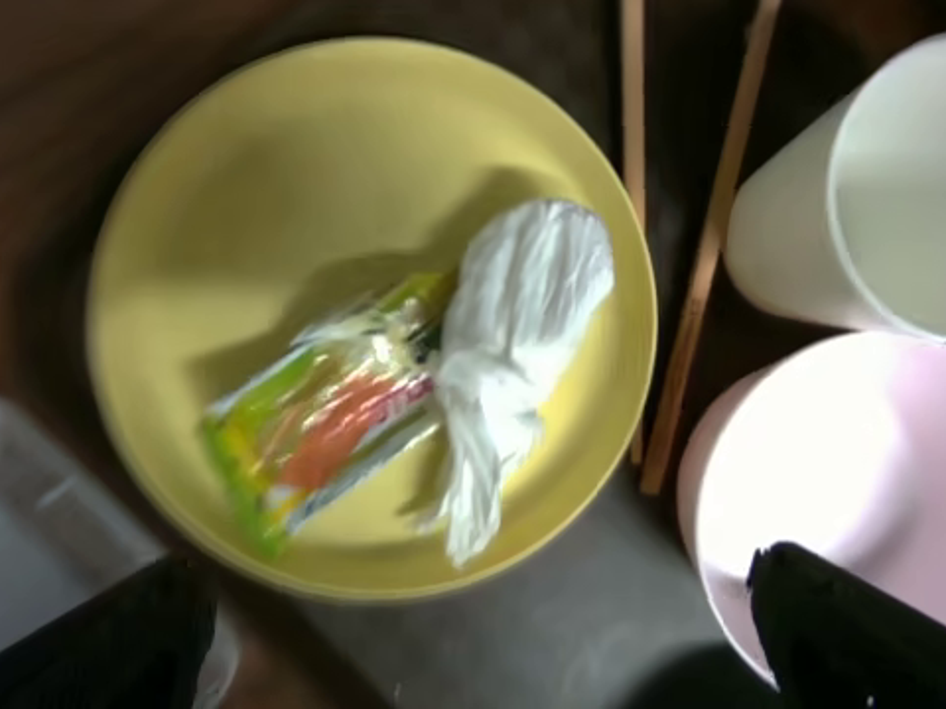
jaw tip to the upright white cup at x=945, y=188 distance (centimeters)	18.7
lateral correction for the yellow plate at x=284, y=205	left
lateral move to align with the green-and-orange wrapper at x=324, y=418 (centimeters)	4.9 to the left
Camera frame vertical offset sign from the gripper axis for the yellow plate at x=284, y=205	up
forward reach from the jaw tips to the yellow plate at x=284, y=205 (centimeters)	15.4
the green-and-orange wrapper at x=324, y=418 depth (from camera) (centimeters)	20.9
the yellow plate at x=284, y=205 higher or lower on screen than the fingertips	higher
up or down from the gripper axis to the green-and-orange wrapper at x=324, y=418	down
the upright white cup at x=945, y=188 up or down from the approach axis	up
